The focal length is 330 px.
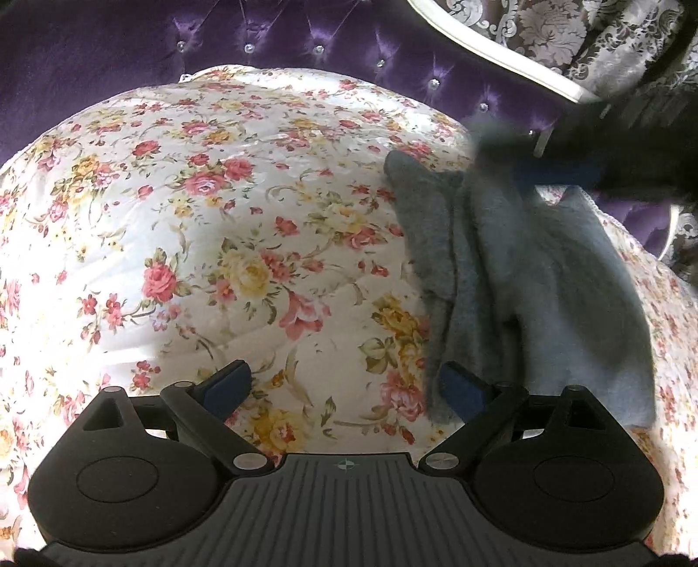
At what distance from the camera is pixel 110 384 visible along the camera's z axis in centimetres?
11.7

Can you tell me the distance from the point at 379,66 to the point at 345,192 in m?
0.352

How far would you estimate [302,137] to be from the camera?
26.6 cm

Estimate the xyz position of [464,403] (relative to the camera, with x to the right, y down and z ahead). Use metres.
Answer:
(0.044, 0.041, 0.108)

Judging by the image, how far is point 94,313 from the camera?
133 millimetres

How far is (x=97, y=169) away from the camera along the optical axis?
18.0 centimetres

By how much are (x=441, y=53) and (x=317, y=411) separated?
541 millimetres

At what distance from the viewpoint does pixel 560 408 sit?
0.073 metres

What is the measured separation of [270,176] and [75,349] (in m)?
0.171

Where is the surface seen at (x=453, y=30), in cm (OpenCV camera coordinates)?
(18.0, -43.3, 38.2)

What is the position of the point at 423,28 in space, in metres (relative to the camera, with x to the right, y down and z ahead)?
(0.126, -0.426, 0.382)

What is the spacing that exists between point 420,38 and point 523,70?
7.28 inches

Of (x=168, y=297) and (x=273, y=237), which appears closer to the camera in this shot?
(x=168, y=297)

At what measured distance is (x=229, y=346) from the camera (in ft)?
0.472

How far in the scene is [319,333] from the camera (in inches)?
6.19

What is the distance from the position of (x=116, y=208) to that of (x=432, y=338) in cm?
21.2

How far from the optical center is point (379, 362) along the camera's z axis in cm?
15.4

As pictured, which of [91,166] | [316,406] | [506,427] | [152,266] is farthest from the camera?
[91,166]

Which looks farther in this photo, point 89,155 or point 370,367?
point 89,155

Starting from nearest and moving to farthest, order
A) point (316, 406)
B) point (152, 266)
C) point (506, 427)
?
point (506, 427), point (316, 406), point (152, 266)

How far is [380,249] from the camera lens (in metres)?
0.203

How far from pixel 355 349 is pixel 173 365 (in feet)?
0.287

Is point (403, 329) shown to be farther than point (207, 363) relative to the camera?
Yes
